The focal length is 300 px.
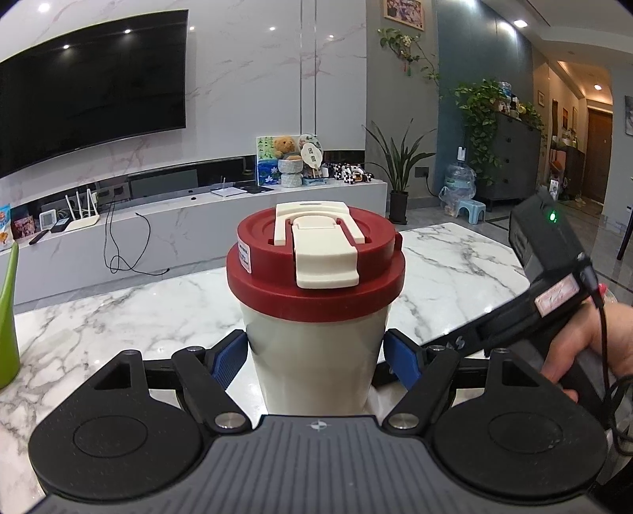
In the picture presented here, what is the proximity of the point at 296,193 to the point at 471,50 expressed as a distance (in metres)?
2.230

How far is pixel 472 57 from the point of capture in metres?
1.935

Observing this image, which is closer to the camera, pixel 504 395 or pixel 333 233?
pixel 504 395

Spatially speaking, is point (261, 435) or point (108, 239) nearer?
point (261, 435)

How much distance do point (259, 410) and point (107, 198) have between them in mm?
1506

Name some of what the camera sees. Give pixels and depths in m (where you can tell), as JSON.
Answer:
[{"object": "low marble cabinet", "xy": [198, 229], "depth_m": 1.340}, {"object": "TV", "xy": [91, 87]}, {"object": "red lid", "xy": [317, 273], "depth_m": 0.098}, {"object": "cream cup", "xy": [317, 356], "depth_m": 0.109}]

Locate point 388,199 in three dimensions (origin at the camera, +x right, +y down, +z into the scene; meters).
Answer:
(0.473, -0.442, 1.924)

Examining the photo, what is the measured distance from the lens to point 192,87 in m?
1.238

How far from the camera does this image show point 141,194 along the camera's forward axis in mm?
1349

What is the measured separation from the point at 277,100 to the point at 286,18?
1.806 ft

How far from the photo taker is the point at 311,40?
1.401 metres

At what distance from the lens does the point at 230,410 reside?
0.064 meters

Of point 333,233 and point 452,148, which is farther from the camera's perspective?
point 452,148

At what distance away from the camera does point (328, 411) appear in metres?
0.124

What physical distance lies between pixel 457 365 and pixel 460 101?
8.604ft

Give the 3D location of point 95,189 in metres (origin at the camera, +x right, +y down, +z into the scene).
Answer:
(-1.161, -0.391, 1.187)

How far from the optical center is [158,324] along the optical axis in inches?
13.66

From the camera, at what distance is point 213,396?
0.069 metres
